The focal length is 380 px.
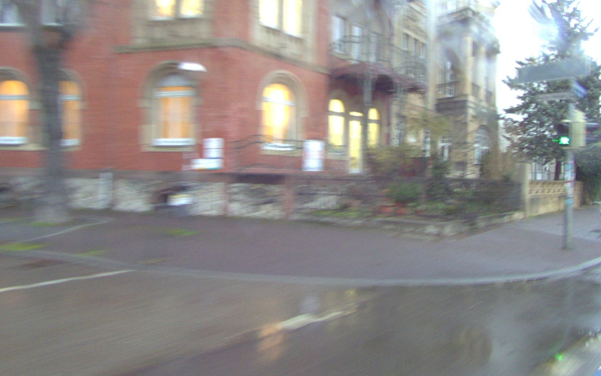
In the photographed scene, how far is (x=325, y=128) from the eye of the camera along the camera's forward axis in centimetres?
1469

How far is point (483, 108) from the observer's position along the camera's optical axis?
69.4ft

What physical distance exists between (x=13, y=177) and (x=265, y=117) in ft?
30.0

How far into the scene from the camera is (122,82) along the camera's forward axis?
12.7 m

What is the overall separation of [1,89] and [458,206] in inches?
648

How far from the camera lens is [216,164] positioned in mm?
11919

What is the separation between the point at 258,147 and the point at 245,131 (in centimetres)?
70

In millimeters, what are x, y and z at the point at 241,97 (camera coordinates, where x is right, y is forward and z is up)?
(-1840, 11940, 2728)

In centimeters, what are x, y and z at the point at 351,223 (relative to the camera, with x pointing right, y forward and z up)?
(138, 1040, -91)

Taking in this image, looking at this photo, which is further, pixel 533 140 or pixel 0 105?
pixel 533 140

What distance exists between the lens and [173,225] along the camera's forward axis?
9653 mm

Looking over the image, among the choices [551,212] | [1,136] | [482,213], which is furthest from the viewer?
[551,212]

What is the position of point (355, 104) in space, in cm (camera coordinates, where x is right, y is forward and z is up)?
(237, 1655, 347)

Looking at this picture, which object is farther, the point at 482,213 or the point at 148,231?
the point at 482,213

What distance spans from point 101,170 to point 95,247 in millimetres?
6979

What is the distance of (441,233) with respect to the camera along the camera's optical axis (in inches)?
372

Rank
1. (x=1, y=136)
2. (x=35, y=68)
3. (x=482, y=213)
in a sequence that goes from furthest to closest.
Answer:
(x=1, y=136) > (x=482, y=213) > (x=35, y=68)

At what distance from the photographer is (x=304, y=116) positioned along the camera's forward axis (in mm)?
13877

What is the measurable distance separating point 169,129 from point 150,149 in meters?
0.87

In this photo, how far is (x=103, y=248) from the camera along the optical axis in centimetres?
725

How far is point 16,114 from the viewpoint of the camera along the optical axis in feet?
46.5

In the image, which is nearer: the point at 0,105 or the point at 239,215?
the point at 239,215

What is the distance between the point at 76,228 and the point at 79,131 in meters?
5.64
